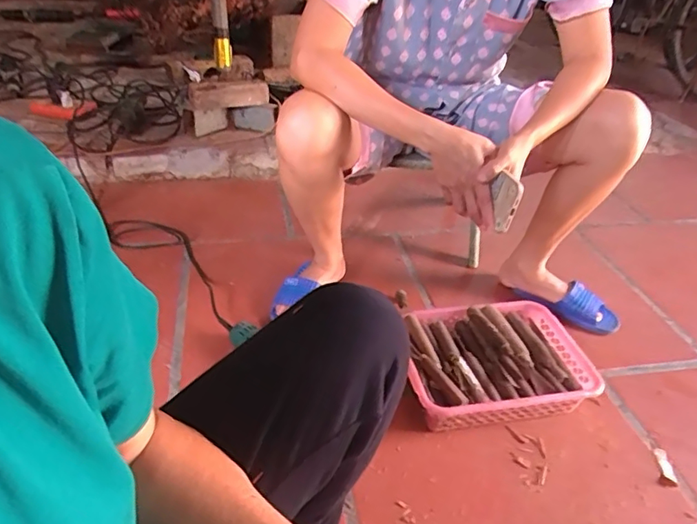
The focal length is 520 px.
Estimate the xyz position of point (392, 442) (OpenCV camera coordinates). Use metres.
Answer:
(0.070, 0.285, 0.817)

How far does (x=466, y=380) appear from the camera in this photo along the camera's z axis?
0.847m

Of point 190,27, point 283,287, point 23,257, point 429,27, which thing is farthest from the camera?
point 190,27

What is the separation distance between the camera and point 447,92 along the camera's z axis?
3.149 feet

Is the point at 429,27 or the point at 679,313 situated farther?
the point at 679,313

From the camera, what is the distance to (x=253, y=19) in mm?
2114

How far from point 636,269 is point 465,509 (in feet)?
2.813

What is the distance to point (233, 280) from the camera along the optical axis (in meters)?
1.114

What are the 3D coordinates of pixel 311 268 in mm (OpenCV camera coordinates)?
(-76, 13, 1064)

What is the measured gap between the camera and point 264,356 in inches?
16.94

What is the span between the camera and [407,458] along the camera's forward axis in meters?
0.800

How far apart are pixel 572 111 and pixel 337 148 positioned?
0.396 meters

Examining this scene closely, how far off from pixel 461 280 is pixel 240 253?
52.5 cm

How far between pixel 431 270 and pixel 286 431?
887 millimetres

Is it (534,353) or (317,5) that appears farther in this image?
(534,353)

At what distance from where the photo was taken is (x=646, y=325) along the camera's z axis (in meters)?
1.110

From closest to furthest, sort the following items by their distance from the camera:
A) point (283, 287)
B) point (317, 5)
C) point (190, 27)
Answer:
point (317, 5)
point (283, 287)
point (190, 27)

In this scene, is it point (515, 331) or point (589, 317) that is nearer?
point (515, 331)

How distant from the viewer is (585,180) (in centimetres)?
90.3

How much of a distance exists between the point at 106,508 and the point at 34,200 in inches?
6.52

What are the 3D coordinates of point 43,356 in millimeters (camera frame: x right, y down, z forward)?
(-137, 42, 233)

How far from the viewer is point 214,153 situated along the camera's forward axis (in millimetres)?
1443

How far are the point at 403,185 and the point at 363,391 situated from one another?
46.99 inches
